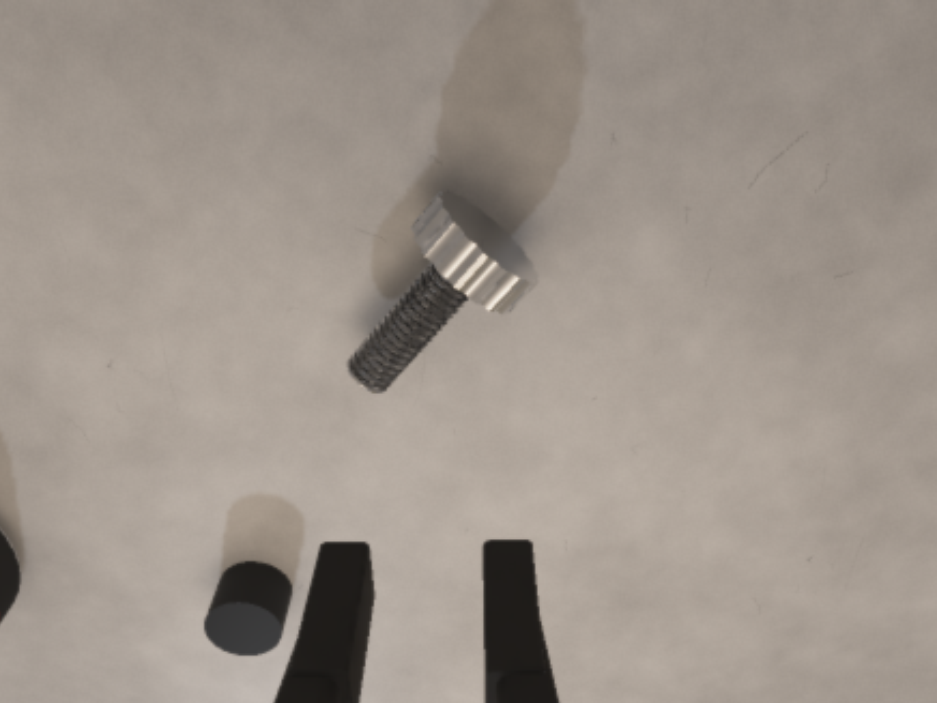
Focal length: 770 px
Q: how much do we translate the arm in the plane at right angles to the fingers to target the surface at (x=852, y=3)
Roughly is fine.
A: 4 inches right / 4 inches up
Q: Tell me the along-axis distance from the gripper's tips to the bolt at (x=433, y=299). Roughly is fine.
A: About 4 inches
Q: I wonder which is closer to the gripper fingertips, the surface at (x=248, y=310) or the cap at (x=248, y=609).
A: The surface at (x=248, y=310)
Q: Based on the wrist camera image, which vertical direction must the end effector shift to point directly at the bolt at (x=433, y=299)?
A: Up
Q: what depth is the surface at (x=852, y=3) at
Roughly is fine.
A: About 8 inches
